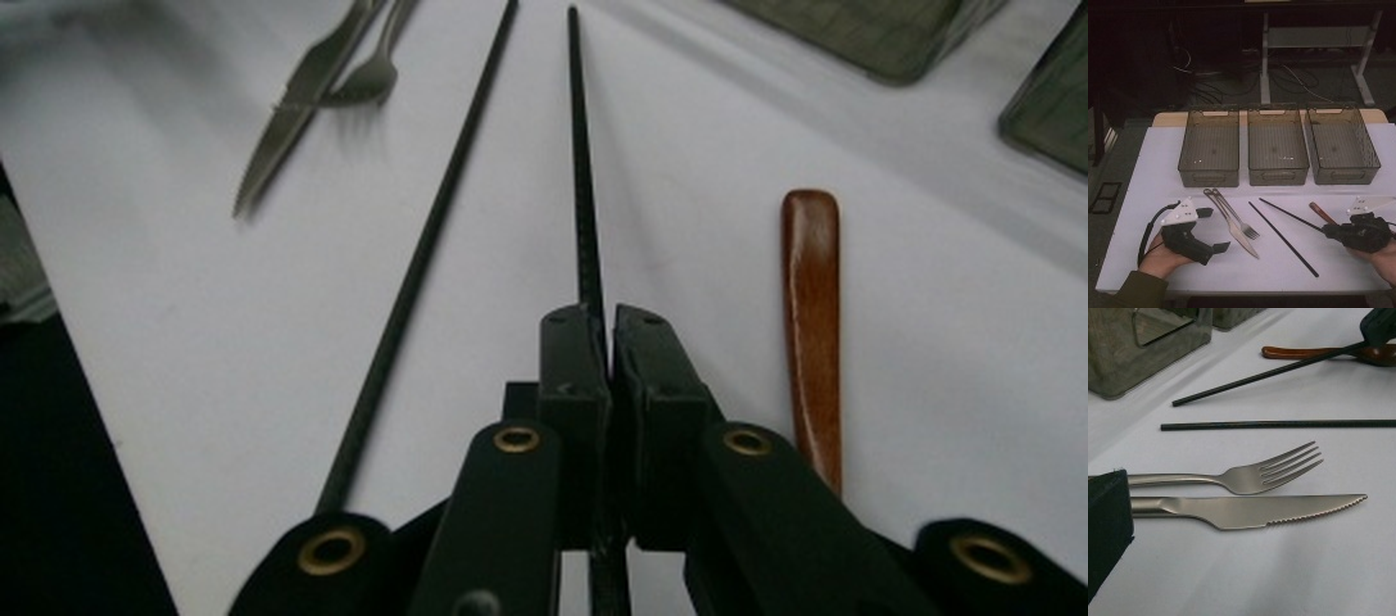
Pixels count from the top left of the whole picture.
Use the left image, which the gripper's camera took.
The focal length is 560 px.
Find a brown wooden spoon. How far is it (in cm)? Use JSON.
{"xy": [812, 309], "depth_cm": 14.9}
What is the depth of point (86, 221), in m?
0.221
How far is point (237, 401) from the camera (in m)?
0.170
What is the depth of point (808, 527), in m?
0.053
